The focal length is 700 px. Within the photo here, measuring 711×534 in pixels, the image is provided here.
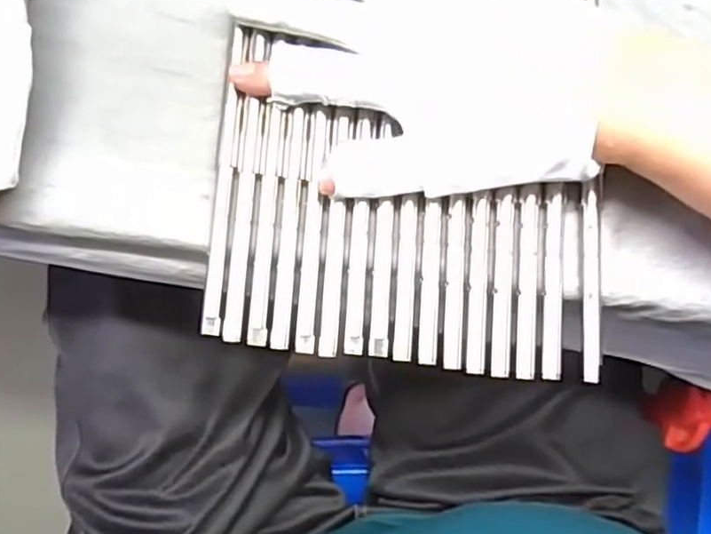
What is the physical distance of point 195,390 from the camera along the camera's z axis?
1.427 feet

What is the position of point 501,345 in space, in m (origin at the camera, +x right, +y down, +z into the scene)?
(0.087, 0.047, 0.442)

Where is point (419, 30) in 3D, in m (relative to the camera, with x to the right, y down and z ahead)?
(0.026, -0.100, 0.293)

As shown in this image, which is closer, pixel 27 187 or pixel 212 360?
pixel 27 187

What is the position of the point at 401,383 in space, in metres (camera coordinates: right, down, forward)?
(0.032, 0.086, 0.536)

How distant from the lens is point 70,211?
0.303 metres

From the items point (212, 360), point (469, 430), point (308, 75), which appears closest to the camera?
point (308, 75)

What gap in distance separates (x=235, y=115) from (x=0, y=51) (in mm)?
100

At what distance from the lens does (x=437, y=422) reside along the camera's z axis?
0.502 metres

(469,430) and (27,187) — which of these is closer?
(27,187)

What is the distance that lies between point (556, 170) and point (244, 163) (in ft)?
0.422

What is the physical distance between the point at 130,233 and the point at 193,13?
0.348 feet

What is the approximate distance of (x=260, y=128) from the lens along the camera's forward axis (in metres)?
0.303

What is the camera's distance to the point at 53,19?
315mm

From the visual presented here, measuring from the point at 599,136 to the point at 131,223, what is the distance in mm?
196

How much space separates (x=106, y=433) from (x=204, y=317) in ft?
0.591

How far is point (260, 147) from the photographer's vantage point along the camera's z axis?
302 mm

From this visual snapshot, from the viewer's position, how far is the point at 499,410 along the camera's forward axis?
0.481 m

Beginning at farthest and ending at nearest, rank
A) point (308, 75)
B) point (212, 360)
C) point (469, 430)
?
point (469, 430) > point (212, 360) > point (308, 75)

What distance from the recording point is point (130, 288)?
415 mm

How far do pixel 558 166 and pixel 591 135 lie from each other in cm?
1.7

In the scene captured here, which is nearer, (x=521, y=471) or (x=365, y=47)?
(x=365, y=47)

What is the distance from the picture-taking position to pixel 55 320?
0.434 metres
